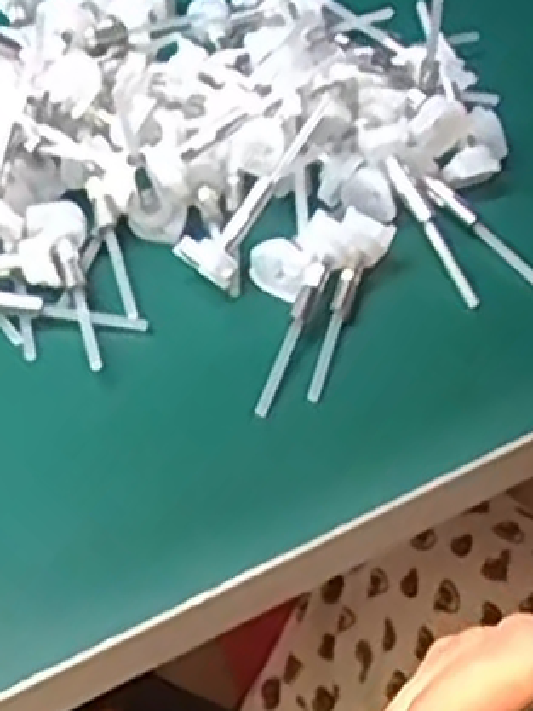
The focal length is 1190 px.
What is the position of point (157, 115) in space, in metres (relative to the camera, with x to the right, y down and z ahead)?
(-0.036, -0.080, 0.395)

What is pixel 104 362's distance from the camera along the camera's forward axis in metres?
0.350

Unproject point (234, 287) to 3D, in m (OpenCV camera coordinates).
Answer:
(-0.010, -0.021, 0.373)

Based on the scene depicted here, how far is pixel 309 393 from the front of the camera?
34.3 centimetres

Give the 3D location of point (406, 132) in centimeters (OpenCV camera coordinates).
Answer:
(4.6, -7.3, 38.7)

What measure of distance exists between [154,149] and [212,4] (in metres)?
0.099

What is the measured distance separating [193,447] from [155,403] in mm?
19

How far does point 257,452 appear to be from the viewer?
33.1 cm

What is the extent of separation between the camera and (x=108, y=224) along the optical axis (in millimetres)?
375

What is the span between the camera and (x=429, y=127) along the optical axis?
1.294 ft

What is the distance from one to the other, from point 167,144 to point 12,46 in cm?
6.4

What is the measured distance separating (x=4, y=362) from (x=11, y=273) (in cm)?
2.9

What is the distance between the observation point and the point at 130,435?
33.7 centimetres

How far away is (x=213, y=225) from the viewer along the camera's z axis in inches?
14.45

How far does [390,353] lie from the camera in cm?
35.6

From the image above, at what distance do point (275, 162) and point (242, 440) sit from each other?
0.098 m

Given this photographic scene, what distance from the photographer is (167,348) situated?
354mm

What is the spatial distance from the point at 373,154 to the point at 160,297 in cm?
8.5
